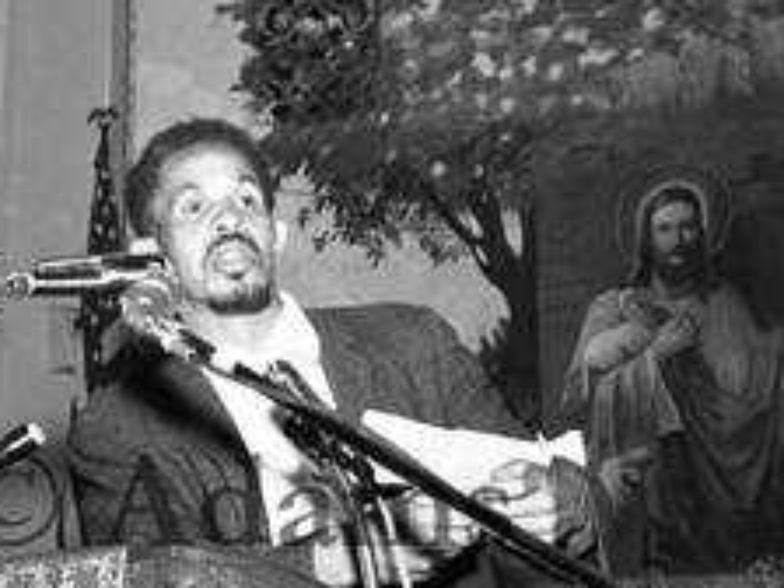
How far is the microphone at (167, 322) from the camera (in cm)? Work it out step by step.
Edges: (152, 276), (206, 365)
Actual size across the line of sight ≈ 13.2 cm
Size in pixels = √((206 − 152)² + (365 − 276)²) = 104 px
Focal length ≈ 2350 px
Distance from the camera = focal length × actual size / size in pixels = 2350 × 13.2 / 104 = 298.3 cm
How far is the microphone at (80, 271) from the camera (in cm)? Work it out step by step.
Edges: (16, 282), (164, 267)
Actual size across the line of sight ≈ 19.9 cm
Size in pixels = √((164 − 16)² + (282 − 267)²) = 149 px
Distance from the camera = focal length × actual size / size in pixels = 2350 × 19.9 / 149 = 313.9 cm
